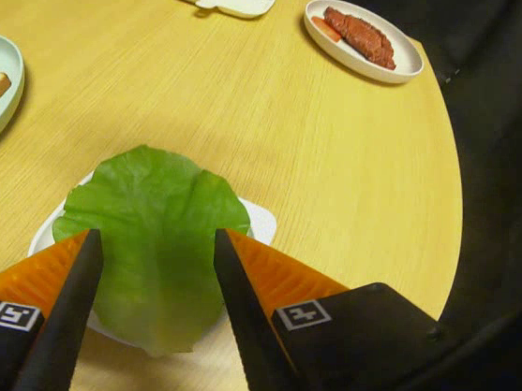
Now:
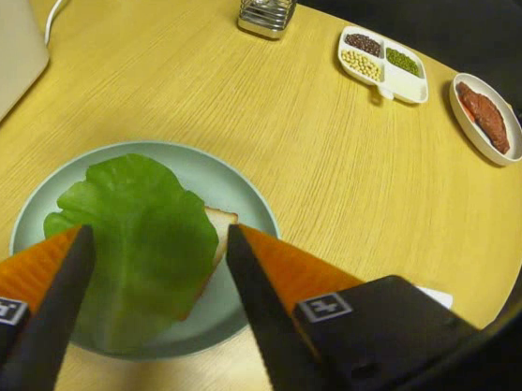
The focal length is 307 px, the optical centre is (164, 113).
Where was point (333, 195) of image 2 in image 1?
[105, 75]
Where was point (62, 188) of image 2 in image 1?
out of view
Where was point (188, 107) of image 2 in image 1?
[20, 26]
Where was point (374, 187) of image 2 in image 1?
[156, 72]
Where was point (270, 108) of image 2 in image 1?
[83, 22]
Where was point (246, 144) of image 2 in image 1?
[47, 44]
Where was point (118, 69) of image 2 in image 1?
out of view
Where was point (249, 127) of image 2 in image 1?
[57, 34]
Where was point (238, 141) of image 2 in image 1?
[43, 43]
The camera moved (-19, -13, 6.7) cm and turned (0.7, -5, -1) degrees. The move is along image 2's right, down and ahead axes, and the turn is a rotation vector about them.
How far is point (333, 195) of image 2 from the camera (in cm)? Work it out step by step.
Match in image 1: (105, 75)
Lens distortion: too large to triangulate
Estimated depth ≈ 24.8 cm
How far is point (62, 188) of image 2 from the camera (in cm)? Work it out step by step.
Match in image 1: out of view, so can't triangulate
Estimated depth ≈ 23.3 cm
